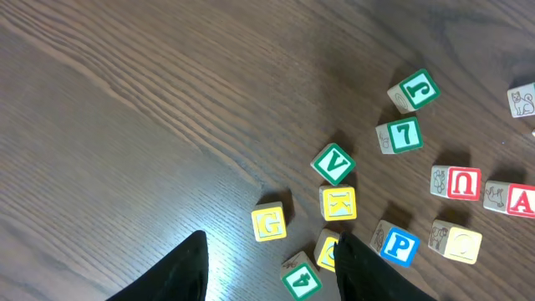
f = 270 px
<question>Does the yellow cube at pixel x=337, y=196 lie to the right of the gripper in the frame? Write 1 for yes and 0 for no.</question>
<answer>1</answer>
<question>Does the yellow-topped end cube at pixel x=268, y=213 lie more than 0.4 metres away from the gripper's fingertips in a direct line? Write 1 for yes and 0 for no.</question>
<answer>0</answer>
